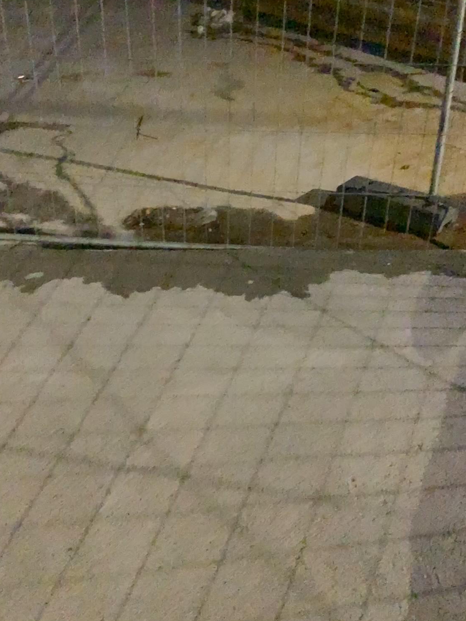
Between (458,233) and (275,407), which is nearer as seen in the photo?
(275,407)

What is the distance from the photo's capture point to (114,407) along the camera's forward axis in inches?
87.0

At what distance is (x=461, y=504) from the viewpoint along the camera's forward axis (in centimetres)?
180

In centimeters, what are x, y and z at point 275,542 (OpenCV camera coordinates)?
(11, 59, 172)

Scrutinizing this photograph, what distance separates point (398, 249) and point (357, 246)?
19cm

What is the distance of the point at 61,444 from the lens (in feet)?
6.77

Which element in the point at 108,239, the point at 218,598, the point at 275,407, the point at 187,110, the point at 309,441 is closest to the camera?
the point at 218,598

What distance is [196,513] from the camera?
5.96 ft

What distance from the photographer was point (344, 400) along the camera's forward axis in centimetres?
220

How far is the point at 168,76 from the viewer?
9.36ft

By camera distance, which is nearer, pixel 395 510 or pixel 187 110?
pixel 395 510

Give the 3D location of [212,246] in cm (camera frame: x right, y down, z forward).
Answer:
(-10, -31, 324)

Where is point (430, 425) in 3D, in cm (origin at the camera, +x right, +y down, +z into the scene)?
(61, 35, 208)

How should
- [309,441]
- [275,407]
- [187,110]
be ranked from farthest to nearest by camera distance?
[187,110] > [275,407] > [309,441]

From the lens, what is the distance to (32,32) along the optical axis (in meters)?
2.77

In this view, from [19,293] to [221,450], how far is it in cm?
134

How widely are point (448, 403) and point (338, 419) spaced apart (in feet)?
1.20

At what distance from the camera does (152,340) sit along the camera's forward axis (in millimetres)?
2534

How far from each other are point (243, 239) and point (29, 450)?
163 cm

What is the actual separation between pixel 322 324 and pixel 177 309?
0.59 meters

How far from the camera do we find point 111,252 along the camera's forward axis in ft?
10.5

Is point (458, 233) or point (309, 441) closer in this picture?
point (309, 441)

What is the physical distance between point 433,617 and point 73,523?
92 cm
